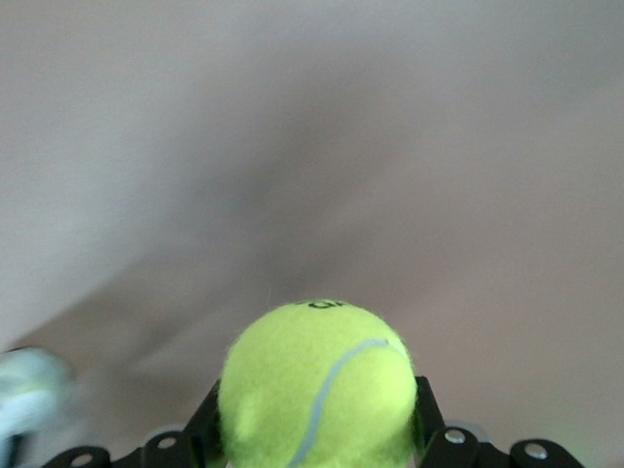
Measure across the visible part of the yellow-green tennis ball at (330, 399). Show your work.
Actual span ≈ 6.1 cm
Endpoints: (218, 399), (415, 399)
Span in pixels = 415 - 218 = 197 px
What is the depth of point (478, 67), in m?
0.293
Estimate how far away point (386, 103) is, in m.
0.305
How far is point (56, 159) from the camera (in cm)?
32.3
